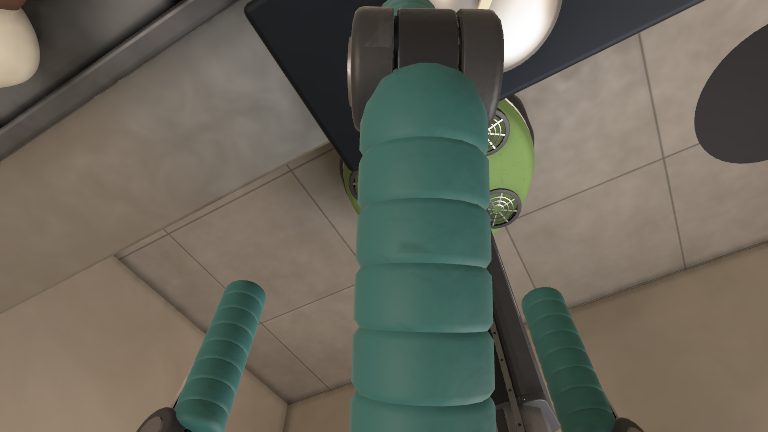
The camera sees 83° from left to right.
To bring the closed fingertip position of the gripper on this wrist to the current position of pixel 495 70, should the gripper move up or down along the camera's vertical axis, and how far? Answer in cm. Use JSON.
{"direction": "up", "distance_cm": 1.9}

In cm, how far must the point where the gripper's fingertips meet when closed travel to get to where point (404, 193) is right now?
9.1

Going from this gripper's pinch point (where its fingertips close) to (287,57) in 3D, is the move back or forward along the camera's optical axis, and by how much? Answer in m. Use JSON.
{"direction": "forward", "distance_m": 0.246}

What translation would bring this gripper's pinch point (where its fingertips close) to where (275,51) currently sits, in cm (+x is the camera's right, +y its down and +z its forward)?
(-9.8, -14.6, 24.4)

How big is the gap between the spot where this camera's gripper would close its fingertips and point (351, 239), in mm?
1492

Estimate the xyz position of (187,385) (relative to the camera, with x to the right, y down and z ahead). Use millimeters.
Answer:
(-52, 45, 115)

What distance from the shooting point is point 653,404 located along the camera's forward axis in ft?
4.629

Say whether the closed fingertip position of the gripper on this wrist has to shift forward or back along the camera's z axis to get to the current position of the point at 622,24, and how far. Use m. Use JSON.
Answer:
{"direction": "forward", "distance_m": 0.232}

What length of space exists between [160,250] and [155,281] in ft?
0.566

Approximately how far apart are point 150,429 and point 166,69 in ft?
1.501

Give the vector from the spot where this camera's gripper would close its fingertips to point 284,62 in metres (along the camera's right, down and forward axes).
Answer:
(-0.091, -0.138, 0.249)

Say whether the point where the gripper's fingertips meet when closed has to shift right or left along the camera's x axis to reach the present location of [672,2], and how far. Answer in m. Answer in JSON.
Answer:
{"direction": "right", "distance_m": 0.231}

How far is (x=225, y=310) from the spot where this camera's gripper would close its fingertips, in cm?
5.8

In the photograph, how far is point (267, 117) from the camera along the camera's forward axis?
50.3 centimetres

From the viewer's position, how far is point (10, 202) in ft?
1.864

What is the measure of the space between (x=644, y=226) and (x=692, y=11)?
730mm

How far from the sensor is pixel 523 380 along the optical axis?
28.72 inches

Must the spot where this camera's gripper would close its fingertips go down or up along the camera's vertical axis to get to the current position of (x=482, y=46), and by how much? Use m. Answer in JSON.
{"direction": "up", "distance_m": 0.021}

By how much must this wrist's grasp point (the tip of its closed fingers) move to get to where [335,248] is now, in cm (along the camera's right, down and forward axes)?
(-18.7, 11.9, 150.8)

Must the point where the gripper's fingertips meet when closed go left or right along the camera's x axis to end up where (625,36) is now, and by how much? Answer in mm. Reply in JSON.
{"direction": "right", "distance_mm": 201}
